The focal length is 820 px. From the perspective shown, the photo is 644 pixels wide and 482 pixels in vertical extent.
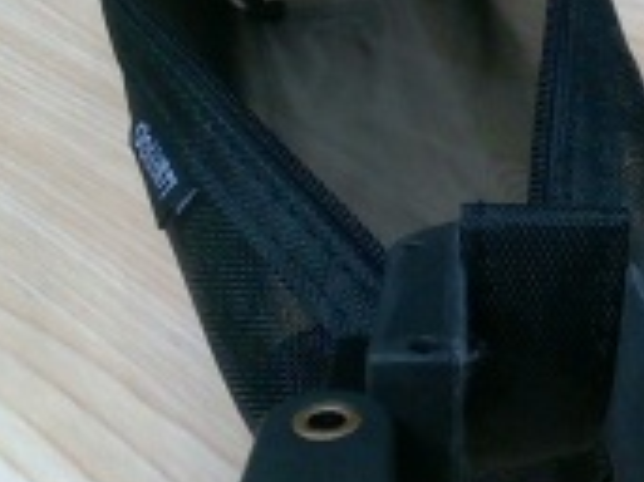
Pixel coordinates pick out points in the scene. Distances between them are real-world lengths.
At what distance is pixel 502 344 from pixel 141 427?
109 millimetres

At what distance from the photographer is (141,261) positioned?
212 mm

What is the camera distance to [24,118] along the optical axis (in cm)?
25.8

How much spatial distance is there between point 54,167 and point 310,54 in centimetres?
8.1

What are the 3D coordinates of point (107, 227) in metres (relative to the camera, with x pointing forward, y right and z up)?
(0.221, -0.054, 0.003)

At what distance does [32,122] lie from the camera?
0.26 m

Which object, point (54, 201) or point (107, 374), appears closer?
point (107, 374)

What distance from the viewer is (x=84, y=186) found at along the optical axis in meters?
0.23

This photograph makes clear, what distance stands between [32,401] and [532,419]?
129 millimetres

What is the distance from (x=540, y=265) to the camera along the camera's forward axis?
0.292 ft

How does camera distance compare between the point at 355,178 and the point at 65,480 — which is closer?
the point at 65,480

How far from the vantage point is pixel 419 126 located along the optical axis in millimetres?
230

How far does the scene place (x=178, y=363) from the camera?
0.19 m

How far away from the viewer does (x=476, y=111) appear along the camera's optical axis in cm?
22.9

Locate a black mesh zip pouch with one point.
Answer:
(408,107)

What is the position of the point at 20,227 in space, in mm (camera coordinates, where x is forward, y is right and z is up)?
(226, -77, 3)

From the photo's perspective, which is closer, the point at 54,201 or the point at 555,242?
the point at 555,242

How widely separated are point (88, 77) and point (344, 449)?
0.728 ft
